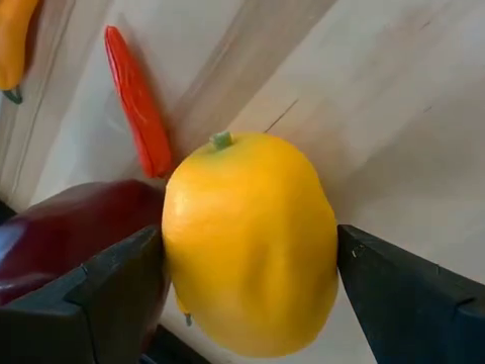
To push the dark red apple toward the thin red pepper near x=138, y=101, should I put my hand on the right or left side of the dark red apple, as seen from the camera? left
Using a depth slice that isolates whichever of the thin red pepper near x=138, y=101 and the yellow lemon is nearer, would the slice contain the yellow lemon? yes
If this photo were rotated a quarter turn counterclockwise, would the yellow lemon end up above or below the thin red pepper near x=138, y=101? above
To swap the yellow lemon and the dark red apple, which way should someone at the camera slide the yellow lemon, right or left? left
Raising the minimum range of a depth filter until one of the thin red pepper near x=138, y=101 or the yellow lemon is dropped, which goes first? the yellow lemon
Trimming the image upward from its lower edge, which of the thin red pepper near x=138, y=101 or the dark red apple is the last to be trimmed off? the thin red pepper
